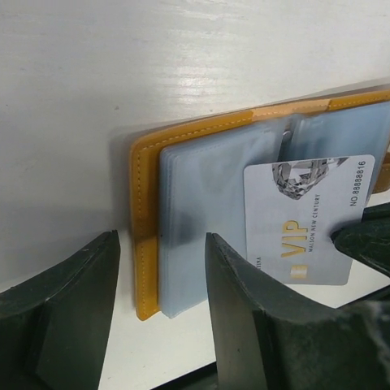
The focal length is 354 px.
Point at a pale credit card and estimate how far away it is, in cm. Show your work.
Location: (303, 219)
Edges: (245, 219), (358, 219)
Size in pixels = 358 - 245 = 113 px
Actual size ≈ 5.5 cm
Distance from the camera = focal length × actual size / size in pixels = 354 × 5.5 / 113 = 17.2 cm
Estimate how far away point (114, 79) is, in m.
0.115
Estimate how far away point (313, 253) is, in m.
0.183
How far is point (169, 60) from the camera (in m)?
0.121
